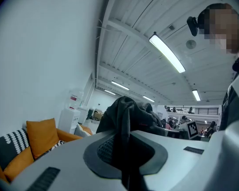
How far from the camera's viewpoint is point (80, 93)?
1.39 m

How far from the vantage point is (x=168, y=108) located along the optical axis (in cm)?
462.4

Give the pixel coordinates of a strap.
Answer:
[125,146]

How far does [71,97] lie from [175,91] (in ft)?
13.82

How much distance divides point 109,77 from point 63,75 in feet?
10.46

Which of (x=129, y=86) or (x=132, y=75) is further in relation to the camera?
(x=129, y=86)

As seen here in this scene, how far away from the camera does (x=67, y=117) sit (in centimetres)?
117.9

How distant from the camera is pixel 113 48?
6.078 ft

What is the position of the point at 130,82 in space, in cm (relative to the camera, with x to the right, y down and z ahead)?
(62.3, -74.8, 380.9)

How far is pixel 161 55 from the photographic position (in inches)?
51.52

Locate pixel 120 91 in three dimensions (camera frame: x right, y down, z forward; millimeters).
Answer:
(77, -294, 4903)

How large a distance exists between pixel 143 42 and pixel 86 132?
241.3 centimetres

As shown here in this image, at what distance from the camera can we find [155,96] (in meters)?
4.17

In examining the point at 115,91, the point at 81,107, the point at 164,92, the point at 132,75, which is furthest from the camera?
the point at 115,91

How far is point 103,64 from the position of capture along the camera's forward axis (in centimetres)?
273.4

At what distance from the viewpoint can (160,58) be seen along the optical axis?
4.491 ft

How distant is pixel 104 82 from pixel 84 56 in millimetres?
3158

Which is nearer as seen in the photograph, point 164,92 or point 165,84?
point 165,84
